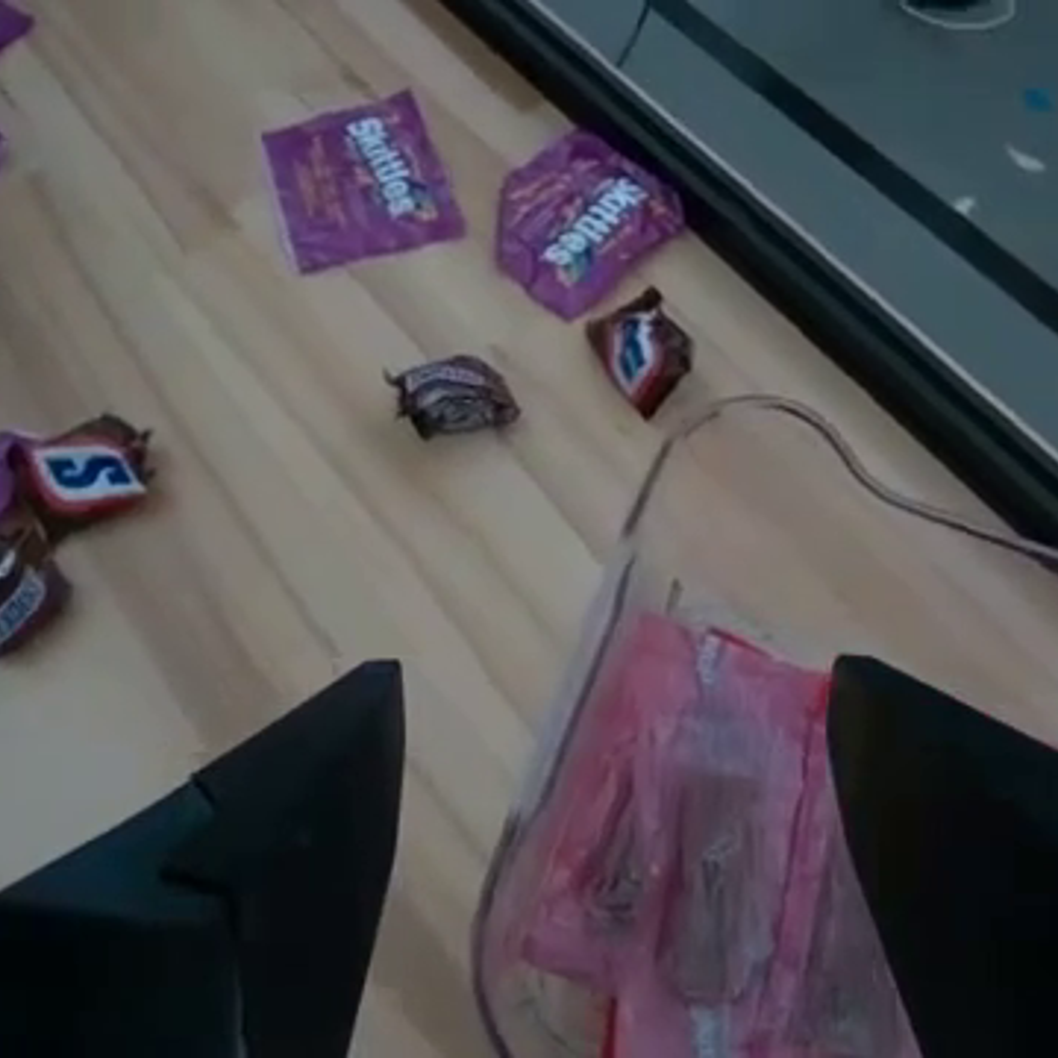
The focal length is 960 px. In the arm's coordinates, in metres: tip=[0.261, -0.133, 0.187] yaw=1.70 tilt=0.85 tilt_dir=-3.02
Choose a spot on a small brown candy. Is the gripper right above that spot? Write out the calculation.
Small brown candy: pixel (454, 392)
Going straight down, the gripper lands at: (536, 907)
Offset right in the picture ≈ -0.028 m
Offset up in the picture ≈ 0.169 m
Picture right, in the arm's axes = (cos(yaw), sin(yaw)) = (cos(1.70), sin(1.70)) = (-0.129, 0.992)
Picture up, in the arm's axes = (-sin(yaw), cos(yaw)) = (-0.992, -0.129)
Move = offset right × picture right + offset up × picture up = -0.028 × (-0.129, 0.992) + 0.169 × (-0.992, -0.129) = (-0.164, -0.050) m
Goal = tip + move = (0.261, -0.133) + (-0.164, -0.050) = (0.097, -0.183) m
Length of the move = √((-0.164)² + (-0.050)²) = 0.171 m
Lined up (within 0.02 m)? 0.171 ≥ 0.02, so no
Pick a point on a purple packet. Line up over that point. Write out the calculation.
Purple packet: pixel (357, 166)
Going straight down, the gripper lands at: (536, 907)
Offset right in the picture ≈ -0.075 m
Offset up in the picture ≈ 0.299 m
Picture right, in the arm's axes = (cos(yaw), sin(yaw)) = (cos(1.70), sin(1.70)) = (-0.129, 0.992)
Picture up, in the arm's axes = (-sin(yaw), cos(yaw)) = (-0.992, -0.129)
Move = offset right × picture right + offset up × picture up = -0.075 × (-0.129, 0.992) + 0.299 × (-0.992, -0.129) = (-0.287, -0.113) m
Goal = tip + move = (0.261, -0.133) + (-0.287, -0.113) = (-0.026, -0.246) m
Length of the move = √((-0.287)² + (-0.113)²) = 0.308 m
Lined up before the move (within 0.02 m)? 0.308 ≥ 0.02, so no
